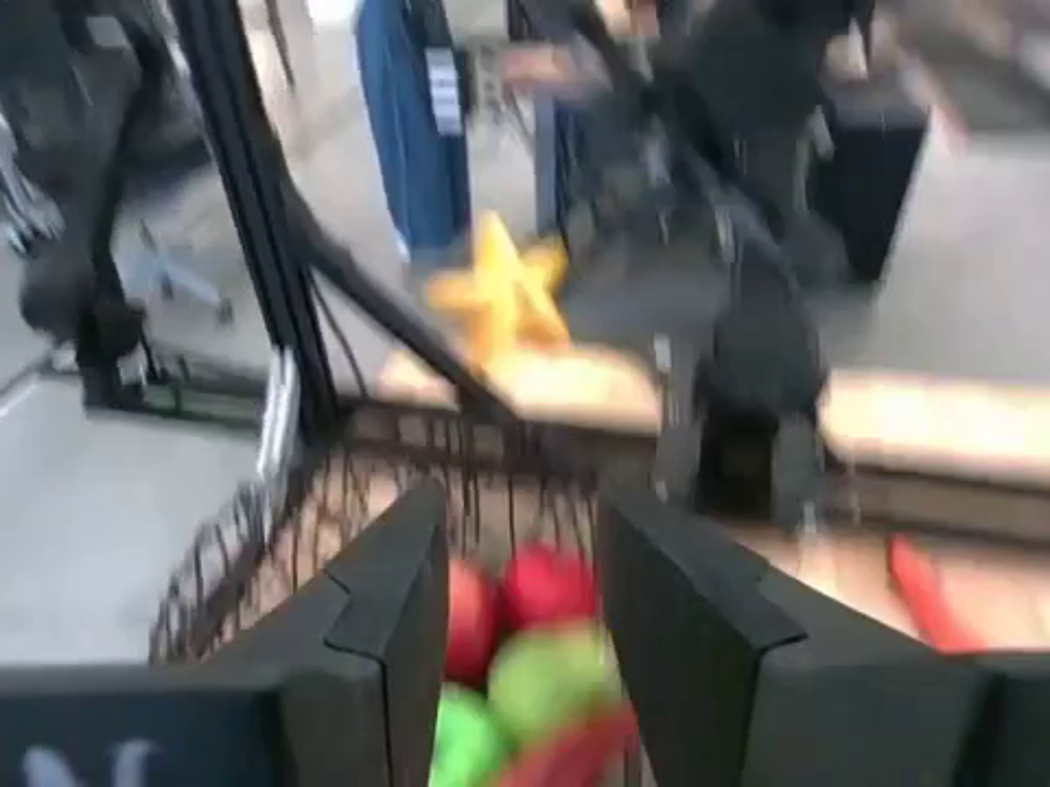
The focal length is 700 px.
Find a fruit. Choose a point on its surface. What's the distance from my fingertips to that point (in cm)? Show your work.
Where the fingertips would meet: at (533, 511), depth ≈ 10.9 cm
Fruit: at (554, 678), depth ≈ 37.5 cm
Forward = object depth − fingertip depth = 37.5 − 10.9 = 26.6 cm
Right of the fingertips ≈ 3.7 cm
Down from the fingertips ≈ 13.6 cm
Distance = √(forward² + right² + down²) = √(26.6² + 3.7² + 13.6²) = 30.1 cm
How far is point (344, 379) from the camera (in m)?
0.67
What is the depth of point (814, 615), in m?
0.06
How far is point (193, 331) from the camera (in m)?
2.44
